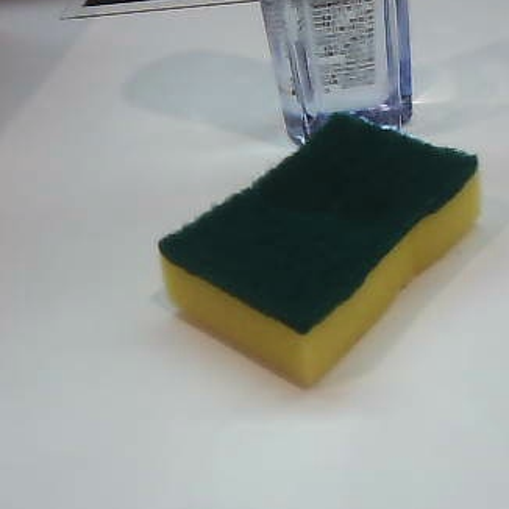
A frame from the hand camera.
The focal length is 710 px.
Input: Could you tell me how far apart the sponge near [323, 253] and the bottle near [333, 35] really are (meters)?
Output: about 0.106 meters
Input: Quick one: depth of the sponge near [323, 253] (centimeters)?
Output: about 23.9 centimeters
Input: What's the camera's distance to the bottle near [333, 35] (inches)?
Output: about 11.4 inches
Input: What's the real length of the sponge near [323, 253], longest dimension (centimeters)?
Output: about 10.8 centimeters
